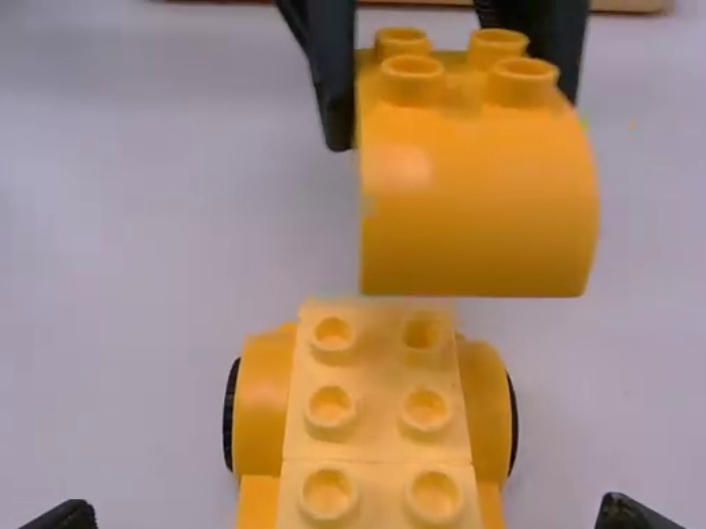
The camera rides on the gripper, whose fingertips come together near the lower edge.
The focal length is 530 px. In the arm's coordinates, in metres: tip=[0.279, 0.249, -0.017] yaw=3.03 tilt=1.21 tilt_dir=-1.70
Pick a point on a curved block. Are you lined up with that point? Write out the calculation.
Curved block: pixel (477, 204)
Going straight down, the gripper lands at: (345, 526)
Error right in the picture ≈ 0.016 m
Error up in the picture ≈ 0.020 m
Picture right, in the arm's axes = (cos(yaw), sin(yaw)) = (cos(3.03), sin(3.03)) = (-0.994, 0.111)
Picture up, in the arm's axes = (-sin(yaw), cos(yaw)) = (-0.111, -0.994)
Move = error right × picture right + error up × picture up = 0.016 × (-0.994, 0.111) + 0.020 × (-0.111, -0.994) = (-0.018, -0.018) m
Target = tip + move = (0.279, 0.249) + (-0.018, -0.018) = (0.261, 0.231) m
Length of the move = √((-0.018)² + (-0.018)²) = 0.025 m
Lined up (within 0.02 m)? 0.025 ≥ 0.02, so no
